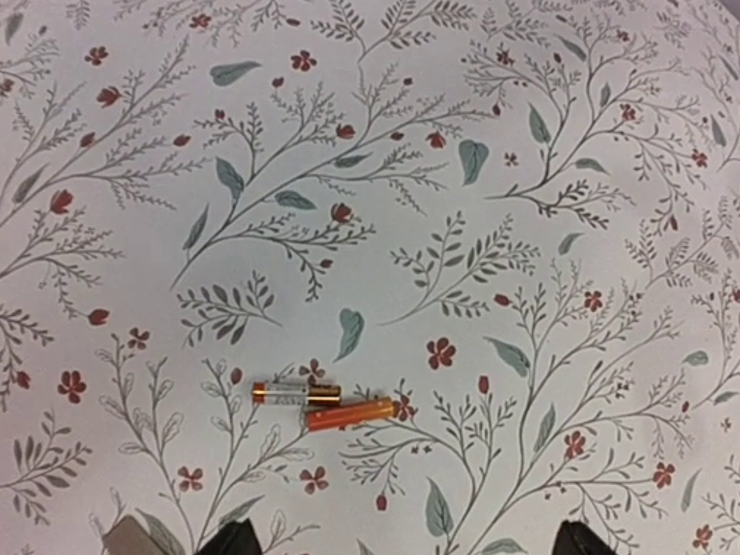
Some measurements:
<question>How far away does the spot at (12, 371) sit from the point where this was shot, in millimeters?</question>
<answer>222 millimeters or so.</answer>
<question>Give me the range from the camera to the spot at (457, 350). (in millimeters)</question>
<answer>About 263 millimeters from the camera.</answer>
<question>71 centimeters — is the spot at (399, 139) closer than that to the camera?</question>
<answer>Yes</answer>
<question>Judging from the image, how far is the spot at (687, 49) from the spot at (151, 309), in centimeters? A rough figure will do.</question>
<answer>It comes to 50 centimeters.</answer>
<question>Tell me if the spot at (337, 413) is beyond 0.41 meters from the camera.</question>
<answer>No</answer>
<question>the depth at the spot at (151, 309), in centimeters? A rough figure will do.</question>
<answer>Its depth is about 24 centimeters.</answer>
